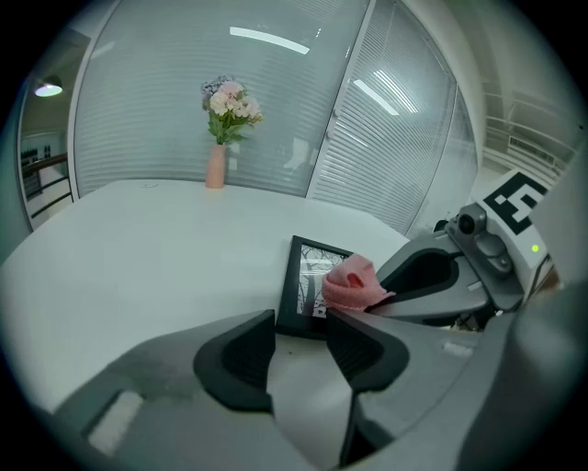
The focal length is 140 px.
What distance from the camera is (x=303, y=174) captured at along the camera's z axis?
1.775 ft

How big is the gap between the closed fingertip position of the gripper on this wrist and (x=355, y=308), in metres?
0.041

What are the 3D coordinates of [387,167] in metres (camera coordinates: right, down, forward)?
(0.496, -0.378, 0.633)

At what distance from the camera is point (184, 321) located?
82 mm

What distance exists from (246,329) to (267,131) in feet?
1.804

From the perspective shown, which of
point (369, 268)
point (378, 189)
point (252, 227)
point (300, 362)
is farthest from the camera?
point (378, 189)

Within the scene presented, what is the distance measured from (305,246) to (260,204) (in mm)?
199

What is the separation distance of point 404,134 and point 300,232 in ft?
2.821

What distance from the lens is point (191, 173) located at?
0.397 metres

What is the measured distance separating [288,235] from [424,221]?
4.732 feet

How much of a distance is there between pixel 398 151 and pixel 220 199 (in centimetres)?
88.9

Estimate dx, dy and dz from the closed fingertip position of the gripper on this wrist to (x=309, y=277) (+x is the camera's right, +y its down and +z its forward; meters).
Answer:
(0.007, -0.006, 0.049)

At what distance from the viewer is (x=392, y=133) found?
1.740 ft

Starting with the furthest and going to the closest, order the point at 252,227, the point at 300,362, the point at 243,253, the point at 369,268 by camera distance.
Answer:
1. the point at 252,227
2. the point at 243,253
3. the point at 369,268
4. the point at 300,362

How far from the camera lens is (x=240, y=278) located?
0.139 m

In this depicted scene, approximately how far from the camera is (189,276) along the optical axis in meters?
0.118

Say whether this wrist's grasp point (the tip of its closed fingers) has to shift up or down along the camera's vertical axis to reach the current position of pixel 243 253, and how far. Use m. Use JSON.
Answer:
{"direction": "up", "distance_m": 0.032}

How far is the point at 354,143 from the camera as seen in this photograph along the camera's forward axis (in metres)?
0.518

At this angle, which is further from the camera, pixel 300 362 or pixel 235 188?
pixel 235 188

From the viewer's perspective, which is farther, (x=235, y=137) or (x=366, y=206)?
(x=366, y=206)

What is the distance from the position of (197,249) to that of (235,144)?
425mm

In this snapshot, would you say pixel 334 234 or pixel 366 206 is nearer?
pixel 334 234

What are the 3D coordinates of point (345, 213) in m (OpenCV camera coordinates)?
(0.200, -0.093, 0.538)

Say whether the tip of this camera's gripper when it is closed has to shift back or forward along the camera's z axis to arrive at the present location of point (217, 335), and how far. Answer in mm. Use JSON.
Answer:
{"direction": "back", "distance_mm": 51}

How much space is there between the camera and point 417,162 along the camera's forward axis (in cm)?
67.9

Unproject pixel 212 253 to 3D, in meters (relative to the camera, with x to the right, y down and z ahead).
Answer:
(-0.104, 0.020, 0.156)

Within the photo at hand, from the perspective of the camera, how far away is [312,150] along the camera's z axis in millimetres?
498
